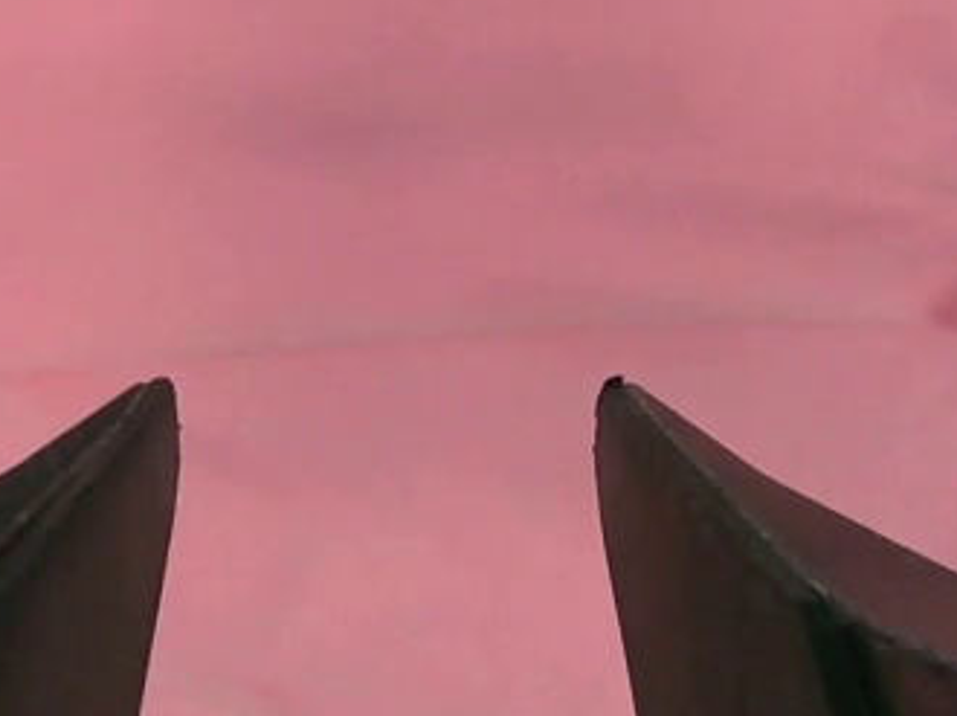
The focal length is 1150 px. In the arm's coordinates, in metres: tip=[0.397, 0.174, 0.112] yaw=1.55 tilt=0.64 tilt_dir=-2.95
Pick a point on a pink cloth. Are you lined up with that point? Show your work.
Pink cloth: pixel (772, 97)
Spot straight below the gripper: (461, 240)
Error right in the picture ~ 0.062 m
Error up in the picture ~ 0.031 m
Picture right, in the arm's axes = (cos(yaw), sin(yaw)) = (cos(1.55), sin(1.55)) = (0.021, 1.000)
Picture up, in the arm's axes = (-sin(yaw), cos(yaw)) = (-1.000, 0.021)
Move = error right * picture right + error up * picture up = 0.062 * (0.021, 1.000) + 0.031 * (-1.000, 0.021) = (-0.030, 0.063) m
Target = tip + move = (0.397, 0.174) + (-0.030, 0.063) = (0.367, 0.237) m
Length of the move = sqrt((-0.030)**2 + 0.063**2) = 0.070 m
Lined up (within 0.02 m)? 0.070 >= 0.02, so no
